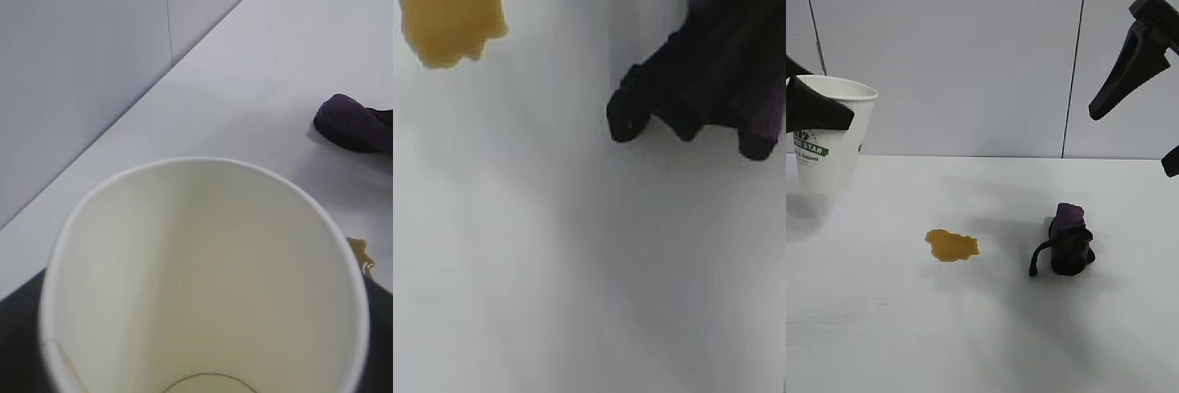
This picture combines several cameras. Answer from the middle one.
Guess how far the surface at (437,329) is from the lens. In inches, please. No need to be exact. 15
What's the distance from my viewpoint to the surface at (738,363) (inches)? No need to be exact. 12
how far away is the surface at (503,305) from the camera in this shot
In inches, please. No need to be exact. 14
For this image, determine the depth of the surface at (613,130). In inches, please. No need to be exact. 12
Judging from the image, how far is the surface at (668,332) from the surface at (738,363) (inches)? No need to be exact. 1
